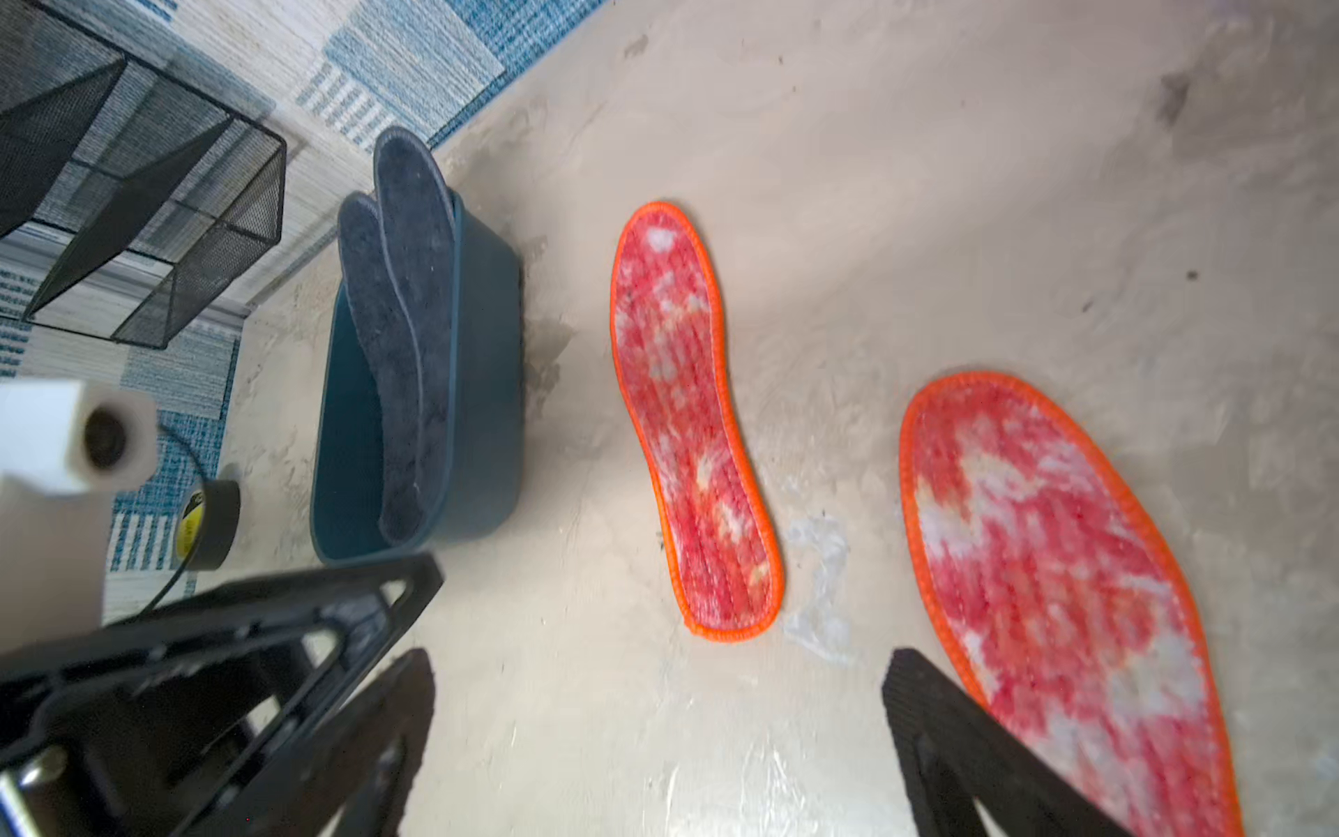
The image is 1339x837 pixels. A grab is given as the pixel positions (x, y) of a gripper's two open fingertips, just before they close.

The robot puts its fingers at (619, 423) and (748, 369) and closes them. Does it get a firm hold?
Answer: Yes

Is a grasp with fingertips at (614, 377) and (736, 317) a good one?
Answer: Yes

